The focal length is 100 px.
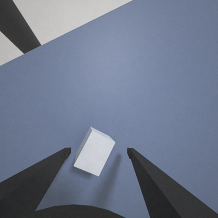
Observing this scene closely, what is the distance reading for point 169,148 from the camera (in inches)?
7.34

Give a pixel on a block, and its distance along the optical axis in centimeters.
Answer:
[93, 152], 12.1 centimeters

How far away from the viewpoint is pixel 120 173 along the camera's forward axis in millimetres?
164

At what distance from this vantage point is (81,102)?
154 millimetres

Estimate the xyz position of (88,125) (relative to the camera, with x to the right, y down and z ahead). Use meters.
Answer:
(-0.031, 0.025, 0.155)

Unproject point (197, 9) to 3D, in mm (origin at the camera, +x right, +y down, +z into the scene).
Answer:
(177, -199, 210)

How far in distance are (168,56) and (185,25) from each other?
0.08m

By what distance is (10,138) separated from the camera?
13.3cm

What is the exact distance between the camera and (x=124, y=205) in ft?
0.54

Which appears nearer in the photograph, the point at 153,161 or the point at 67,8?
the point at 153,161

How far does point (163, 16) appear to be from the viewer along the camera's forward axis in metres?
0.19

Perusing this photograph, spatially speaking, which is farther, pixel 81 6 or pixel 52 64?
pixel 81 6

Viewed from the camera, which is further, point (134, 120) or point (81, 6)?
point (81, 6)

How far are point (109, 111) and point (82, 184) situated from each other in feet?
0.37

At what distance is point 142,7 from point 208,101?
8.50 inches

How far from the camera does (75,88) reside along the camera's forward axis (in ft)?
0.50

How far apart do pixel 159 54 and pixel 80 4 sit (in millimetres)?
998

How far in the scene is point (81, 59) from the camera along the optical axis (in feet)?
0.51
